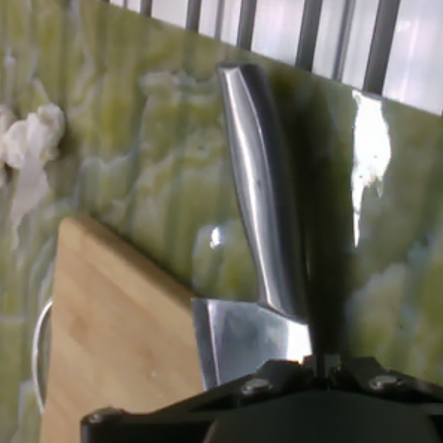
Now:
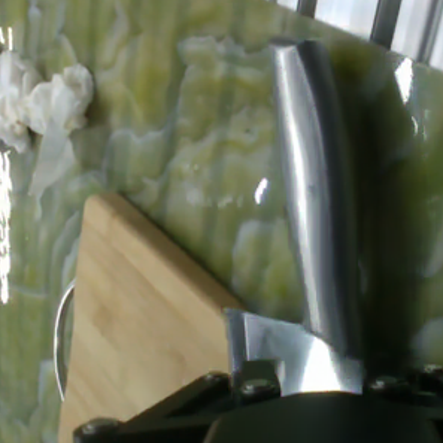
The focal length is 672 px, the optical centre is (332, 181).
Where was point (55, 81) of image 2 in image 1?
[30, 119]
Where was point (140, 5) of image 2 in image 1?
[105, 49]
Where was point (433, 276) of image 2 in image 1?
[355, 253]
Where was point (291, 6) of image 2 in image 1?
[232, 42]
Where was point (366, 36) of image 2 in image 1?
[292, 63]
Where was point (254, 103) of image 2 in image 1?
[205, 124]
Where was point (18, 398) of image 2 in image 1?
out of view
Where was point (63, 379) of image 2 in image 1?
[43, 393]
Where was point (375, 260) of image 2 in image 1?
[309, 246]
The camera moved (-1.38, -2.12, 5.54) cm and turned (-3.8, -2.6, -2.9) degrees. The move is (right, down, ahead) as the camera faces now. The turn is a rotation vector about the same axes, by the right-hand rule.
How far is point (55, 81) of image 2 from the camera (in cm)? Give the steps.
Same point in image 1: (30, 119)
Lens distortion: small
Without the rotation = (30, 119) rotated by (3.8, 2.6, 2.9) degrees = (68, 61)
Parallax in y = 61 - 81 = -20 px
Pixels from centre = 61 - 181 = -120 px
Depth = (focal length * move down - pixels from centre * move ahead) / parallax = (672 * (-2.12) - (-120) * 5.54) / (-20) = (-1424.64 - (-664.8)) / (-20) = -759.84 / (-20) = 38.0 cm
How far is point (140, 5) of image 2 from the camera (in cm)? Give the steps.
Same point in image 1: (105, 49)
Lens distortion: small
Without the rotation = (105, 49) rotated by (3.8, 2.6, 2.9) degrees = (143, -6)
Parallax in y = -6 - 5 = -11 px
Pixels from centre = -6 - 181 = -187 px
Depth = (focal length * move down - pixels from centre * move ahead) / parallax = (672 * (-2.12) - (-187) * 5.54) / (-11) = (-1424.64 - (-1035.98)) / (-11) = -388.66 / (-11) = 35.3 cm
